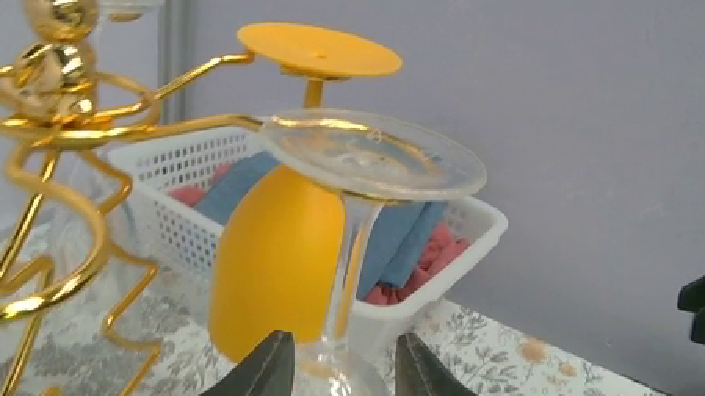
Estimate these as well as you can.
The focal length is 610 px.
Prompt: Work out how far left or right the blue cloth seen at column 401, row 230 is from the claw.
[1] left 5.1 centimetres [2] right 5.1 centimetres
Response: 2

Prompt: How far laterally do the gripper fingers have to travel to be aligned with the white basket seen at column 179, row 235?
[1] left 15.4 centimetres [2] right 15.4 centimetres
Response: 1

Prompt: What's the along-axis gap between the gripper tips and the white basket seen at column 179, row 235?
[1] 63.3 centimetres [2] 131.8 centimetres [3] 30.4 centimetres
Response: 3

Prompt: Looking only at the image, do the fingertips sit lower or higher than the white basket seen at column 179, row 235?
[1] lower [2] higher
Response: 1

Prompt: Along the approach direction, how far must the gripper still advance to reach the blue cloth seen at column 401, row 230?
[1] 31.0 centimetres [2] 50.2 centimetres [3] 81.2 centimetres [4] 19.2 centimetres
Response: 1

